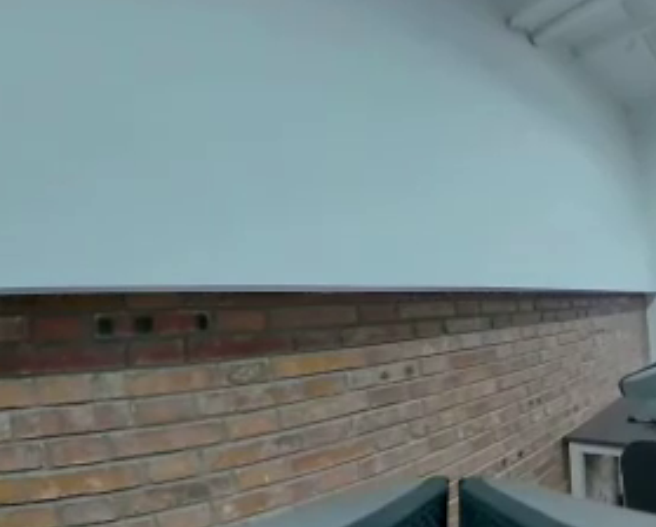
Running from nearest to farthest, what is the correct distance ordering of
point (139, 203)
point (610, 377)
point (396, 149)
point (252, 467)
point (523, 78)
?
point (139, 203) < point (252, 467) < point (396, 149) < point (523, 78) < point (610, 377)

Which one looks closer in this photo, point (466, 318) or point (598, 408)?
point (466, 318)

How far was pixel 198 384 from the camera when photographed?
747mm

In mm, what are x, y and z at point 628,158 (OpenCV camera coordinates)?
(2213, -900, 2048)

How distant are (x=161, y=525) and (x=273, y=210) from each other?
0.691 m

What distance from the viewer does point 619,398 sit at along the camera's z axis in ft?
4.921

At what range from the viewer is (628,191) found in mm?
1902

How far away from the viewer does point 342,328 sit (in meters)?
0.918

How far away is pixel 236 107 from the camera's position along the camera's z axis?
0.762 meters

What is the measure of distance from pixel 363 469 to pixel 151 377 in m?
0.554

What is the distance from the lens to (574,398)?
1.325 m

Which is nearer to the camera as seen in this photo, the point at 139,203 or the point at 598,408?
the point at 139,203

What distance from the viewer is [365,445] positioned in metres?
0.859

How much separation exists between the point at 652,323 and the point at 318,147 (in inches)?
111.40

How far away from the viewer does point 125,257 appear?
615 millimetres

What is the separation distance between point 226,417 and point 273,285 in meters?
0.311

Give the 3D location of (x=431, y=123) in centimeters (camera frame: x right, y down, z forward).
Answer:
(29.5, -43.5, 102.8)

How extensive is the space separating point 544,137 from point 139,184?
1.545 m

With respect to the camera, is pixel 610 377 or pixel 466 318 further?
pixel 610 377

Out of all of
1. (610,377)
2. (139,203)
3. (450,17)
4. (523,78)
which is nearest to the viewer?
(139,203)

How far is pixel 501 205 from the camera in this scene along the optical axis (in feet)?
3.635

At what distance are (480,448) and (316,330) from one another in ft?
2.331

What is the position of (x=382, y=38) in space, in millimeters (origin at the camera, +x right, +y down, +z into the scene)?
(129, -691, 1012)
